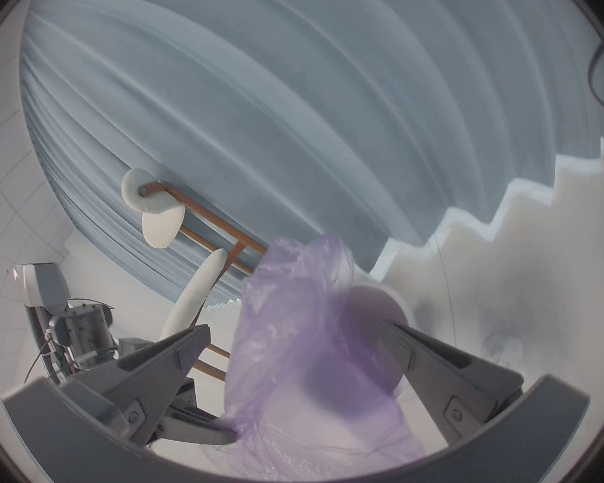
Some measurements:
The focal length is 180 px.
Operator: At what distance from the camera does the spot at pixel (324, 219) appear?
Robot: 475mm
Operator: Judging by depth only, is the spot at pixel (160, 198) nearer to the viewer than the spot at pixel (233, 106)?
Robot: no
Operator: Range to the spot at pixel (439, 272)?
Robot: 420mm
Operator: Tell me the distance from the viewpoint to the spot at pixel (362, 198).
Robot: 465mm
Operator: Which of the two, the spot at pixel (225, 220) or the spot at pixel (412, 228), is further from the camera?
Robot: the spot at pixel (225, 220)
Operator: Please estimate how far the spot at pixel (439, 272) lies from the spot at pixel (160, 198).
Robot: 759mm
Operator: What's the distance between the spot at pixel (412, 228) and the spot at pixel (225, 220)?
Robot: 535mm
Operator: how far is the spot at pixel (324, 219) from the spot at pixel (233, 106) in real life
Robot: 346mm
